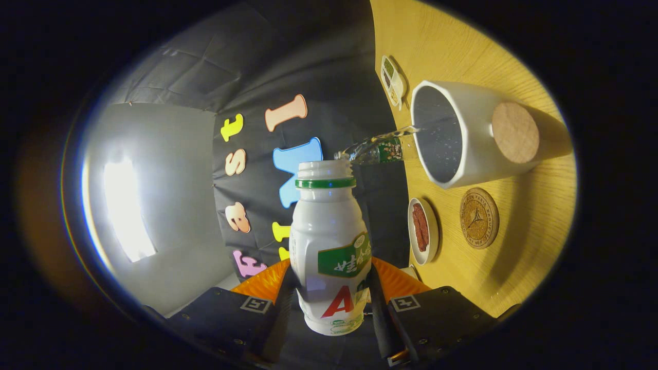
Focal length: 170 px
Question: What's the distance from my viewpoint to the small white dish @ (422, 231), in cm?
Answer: 32.9cm

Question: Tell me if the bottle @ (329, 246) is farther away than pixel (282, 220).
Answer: No

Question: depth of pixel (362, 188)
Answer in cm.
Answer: 71.8cm

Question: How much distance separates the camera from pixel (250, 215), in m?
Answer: 0.971m

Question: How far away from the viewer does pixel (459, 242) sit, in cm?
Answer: 18.6cm

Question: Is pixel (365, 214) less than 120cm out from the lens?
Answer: Yes

